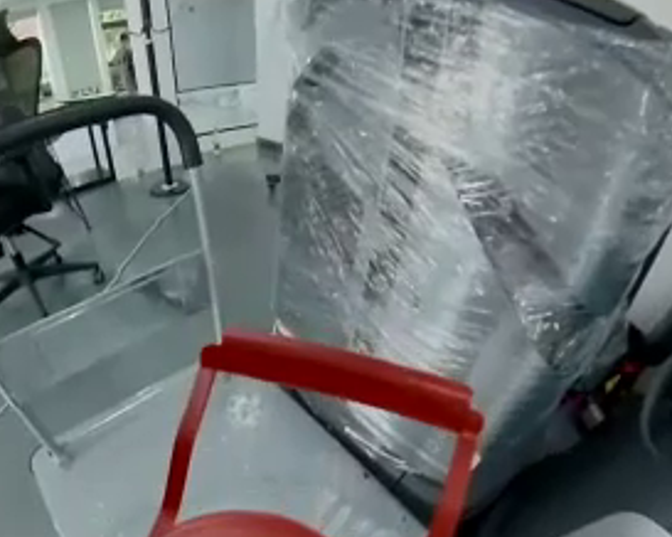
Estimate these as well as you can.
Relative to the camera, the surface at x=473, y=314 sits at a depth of 0.555 m.
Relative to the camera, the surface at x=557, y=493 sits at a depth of 0.514 m.
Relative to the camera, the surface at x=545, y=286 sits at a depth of 0.497 m.
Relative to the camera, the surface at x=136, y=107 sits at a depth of 0.597 m.
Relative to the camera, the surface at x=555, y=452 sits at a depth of 0.592 m.
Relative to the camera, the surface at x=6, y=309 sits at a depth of 1.224 m.
